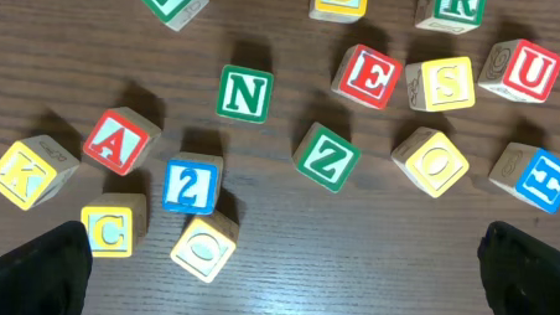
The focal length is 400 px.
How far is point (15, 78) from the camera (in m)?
0.258
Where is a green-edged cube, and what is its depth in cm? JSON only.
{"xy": [326, 156], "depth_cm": 23.7}
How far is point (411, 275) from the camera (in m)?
0.272
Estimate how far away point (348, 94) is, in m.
0.238
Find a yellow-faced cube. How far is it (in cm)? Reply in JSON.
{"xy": [429, 158], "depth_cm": 23.9}
